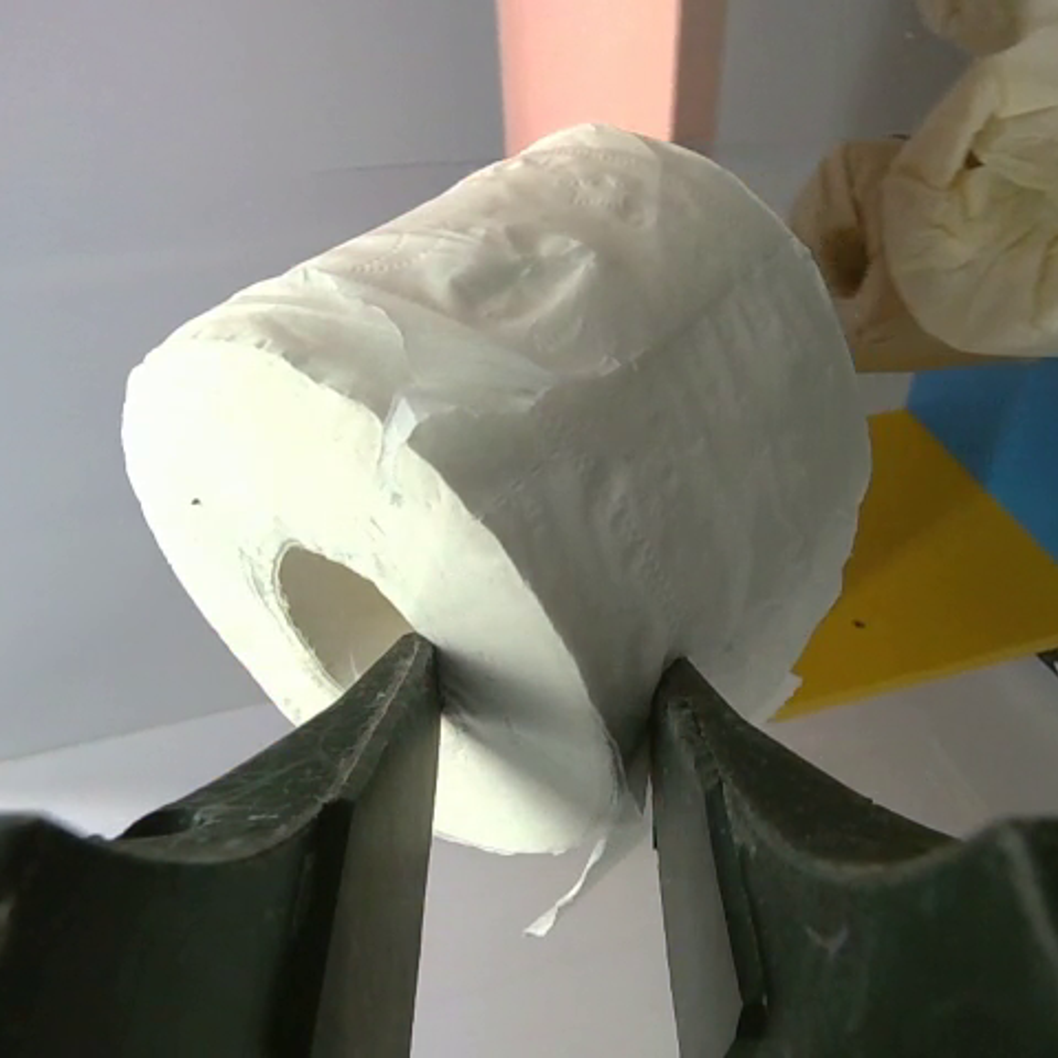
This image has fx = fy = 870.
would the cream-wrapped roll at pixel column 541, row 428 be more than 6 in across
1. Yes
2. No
2.
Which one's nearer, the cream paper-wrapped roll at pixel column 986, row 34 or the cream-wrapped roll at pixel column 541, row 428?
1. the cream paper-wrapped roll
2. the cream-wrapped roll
2.
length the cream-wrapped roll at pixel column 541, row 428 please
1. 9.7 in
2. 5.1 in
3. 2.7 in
2.
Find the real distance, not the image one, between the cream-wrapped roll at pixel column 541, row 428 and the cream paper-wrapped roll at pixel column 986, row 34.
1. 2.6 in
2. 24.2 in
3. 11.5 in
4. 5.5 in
3.
